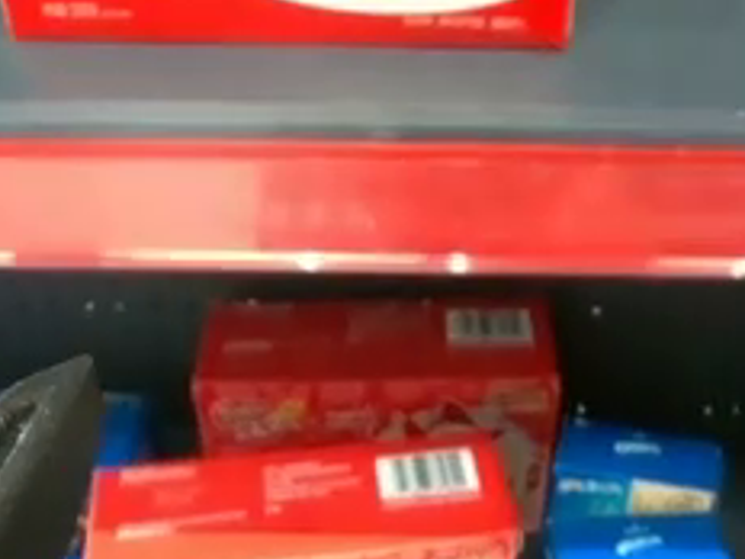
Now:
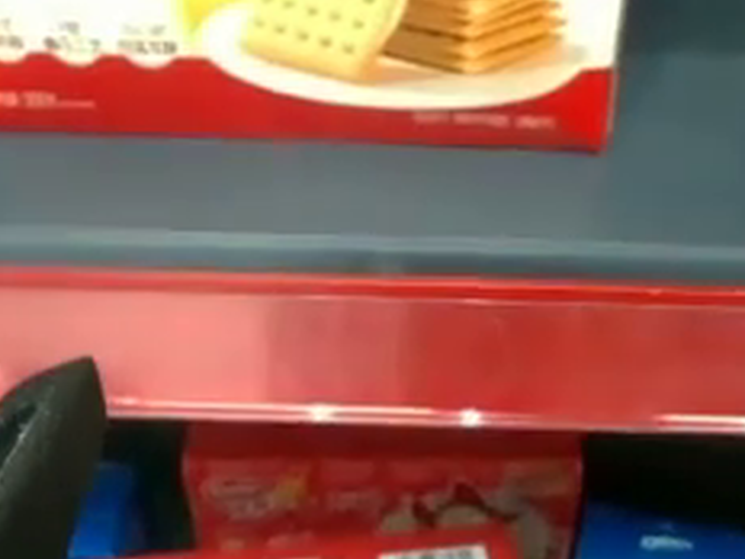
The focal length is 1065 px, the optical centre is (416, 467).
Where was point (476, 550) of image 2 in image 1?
[463, 453]
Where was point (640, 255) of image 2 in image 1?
[594, 124]
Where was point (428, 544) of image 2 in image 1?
[420, 448]
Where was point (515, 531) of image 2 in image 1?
[499, 444]
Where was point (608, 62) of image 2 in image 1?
out of view
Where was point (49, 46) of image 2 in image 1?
out of view
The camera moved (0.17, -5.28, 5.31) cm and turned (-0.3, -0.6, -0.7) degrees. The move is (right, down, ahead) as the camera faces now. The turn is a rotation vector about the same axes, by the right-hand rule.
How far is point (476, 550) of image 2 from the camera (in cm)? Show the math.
Match in image 1: (463, 453)
Lens distortion: small
Corrected for the turn = (463, 453) rotated by (0.3, 0.6, 0.7) degrees = (474, 448)
Disparity in y = 448 − 550 = -102 px
Pixels from centre = 448 − 467 = -19 px
Depth = (focal length × move down − pixels from centre × move ahead) / disparity = (1065 × (-5.28) − (-19) × 5.31) / (-102) = (-5623.2 − (-100.89)) / (-102) = -5522.31 / (-102) = 54.1 cm
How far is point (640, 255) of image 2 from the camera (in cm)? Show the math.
Match in image 1: (594, 124)
Lens distortion: small
Corrected for the turn = (594, 124) rotated by (0.3, 0.6, 0.7) degrees = (610, 119)
Disparity in y = 119 − 255 = -136 px
Pixels from centre = 119 − 467 = -348 px
Depth = (focal length × move down − pixels from centre × move ahead) / disparity = (1065 × (-5.28) − (-348) × 5.31) / (-136) = (-5623.2 − (-1847.88)) / (-136) = -3775.32 / (-136) = 27.8 cm
